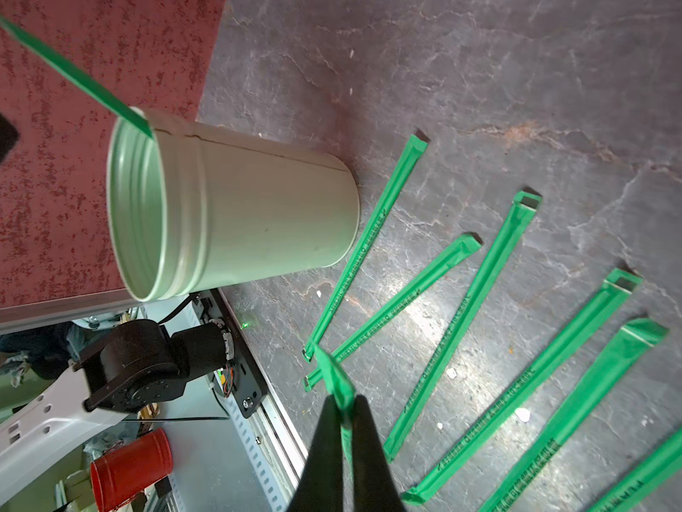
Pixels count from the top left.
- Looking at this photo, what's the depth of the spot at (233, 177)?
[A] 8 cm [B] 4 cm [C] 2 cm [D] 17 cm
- D
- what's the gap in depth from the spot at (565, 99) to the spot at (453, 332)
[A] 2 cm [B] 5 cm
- B
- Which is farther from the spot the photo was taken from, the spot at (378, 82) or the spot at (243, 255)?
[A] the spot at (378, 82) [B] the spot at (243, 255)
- A
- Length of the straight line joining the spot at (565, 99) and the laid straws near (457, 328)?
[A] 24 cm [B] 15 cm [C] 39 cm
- B
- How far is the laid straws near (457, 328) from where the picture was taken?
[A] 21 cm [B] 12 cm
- A
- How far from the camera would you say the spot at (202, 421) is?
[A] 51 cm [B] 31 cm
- A
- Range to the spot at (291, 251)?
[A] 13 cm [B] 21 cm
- B
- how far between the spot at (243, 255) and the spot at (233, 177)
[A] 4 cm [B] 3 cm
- A
